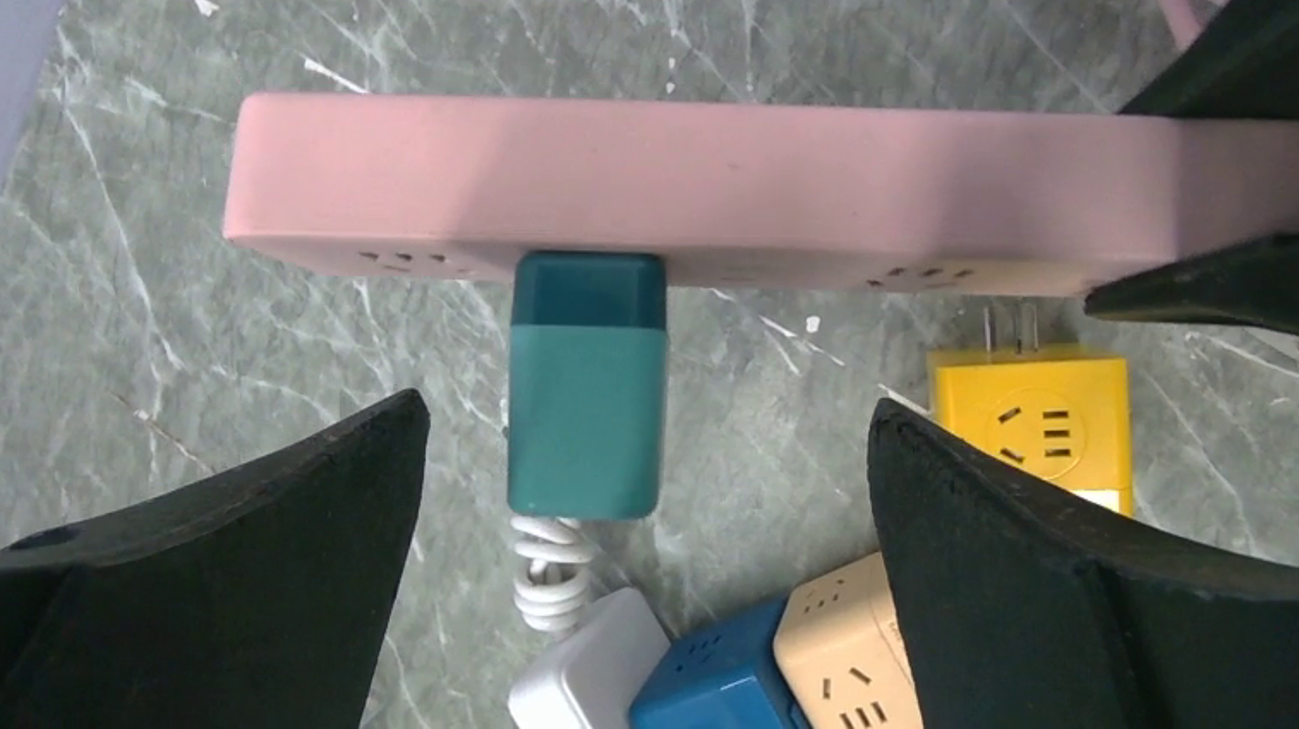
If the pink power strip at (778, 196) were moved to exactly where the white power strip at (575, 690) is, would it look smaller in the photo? yes
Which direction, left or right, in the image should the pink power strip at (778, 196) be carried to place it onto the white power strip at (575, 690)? left
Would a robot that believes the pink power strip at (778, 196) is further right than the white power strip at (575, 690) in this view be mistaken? no
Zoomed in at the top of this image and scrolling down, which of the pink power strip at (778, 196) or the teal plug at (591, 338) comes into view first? the pink power strip
